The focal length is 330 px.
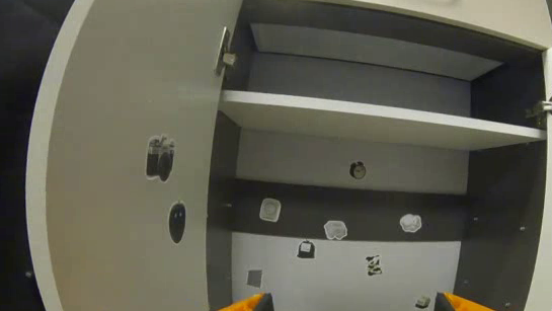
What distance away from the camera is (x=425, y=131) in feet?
1.385

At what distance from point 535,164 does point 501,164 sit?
3.61 inches

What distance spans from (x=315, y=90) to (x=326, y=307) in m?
0.500

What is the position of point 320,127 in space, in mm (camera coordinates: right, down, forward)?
(66, -48, 482)

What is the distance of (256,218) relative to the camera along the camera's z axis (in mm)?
606

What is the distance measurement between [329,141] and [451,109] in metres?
0.270

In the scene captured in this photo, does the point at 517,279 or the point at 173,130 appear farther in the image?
the point at 517,279

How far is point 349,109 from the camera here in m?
0.343

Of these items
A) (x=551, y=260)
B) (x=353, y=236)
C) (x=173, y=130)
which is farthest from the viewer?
(x=353, y=236)

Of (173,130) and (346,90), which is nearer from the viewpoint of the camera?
(173,130)

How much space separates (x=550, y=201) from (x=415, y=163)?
0.294 meters

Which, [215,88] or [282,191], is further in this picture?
[282,191]

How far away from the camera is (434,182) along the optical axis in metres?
0.592

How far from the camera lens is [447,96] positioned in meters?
0.592

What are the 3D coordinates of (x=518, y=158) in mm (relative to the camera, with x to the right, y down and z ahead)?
(385, 6, 414)

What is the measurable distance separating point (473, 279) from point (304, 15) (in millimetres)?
616

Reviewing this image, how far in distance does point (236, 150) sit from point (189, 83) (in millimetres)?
323

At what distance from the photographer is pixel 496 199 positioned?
0.468 metres

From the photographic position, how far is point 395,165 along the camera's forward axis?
23.45 inches

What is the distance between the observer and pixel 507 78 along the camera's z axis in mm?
447

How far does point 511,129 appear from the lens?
14.00 inches

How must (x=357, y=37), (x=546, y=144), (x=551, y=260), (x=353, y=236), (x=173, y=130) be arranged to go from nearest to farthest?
(x=173, y=130), (x=551, y=260), (x=546, y=144), (x=357, y=37), (x=353, y=236)

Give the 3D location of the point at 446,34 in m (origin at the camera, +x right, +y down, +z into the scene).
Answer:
(0.231, -0.198, 0.383)
